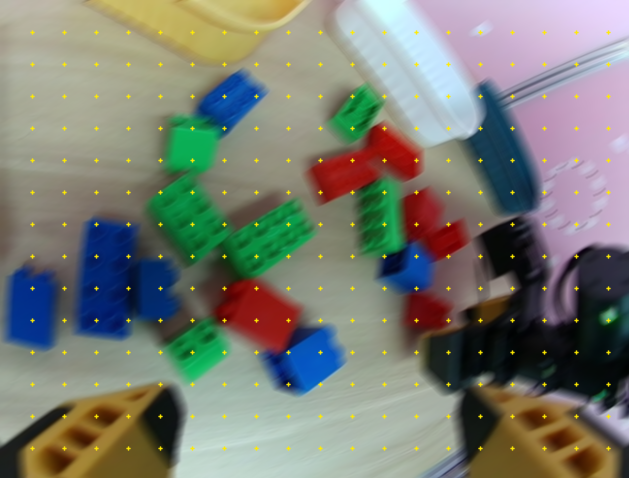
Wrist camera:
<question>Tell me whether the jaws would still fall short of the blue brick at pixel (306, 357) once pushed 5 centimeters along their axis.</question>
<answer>Yes.</answer>
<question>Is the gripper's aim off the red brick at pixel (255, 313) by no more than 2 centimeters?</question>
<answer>No.</answer>
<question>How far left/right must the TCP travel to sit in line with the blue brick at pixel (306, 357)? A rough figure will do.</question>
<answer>Left by 1 centimeter.</answer>
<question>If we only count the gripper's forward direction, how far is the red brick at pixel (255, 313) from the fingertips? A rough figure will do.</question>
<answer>9 centimeters.</answer>
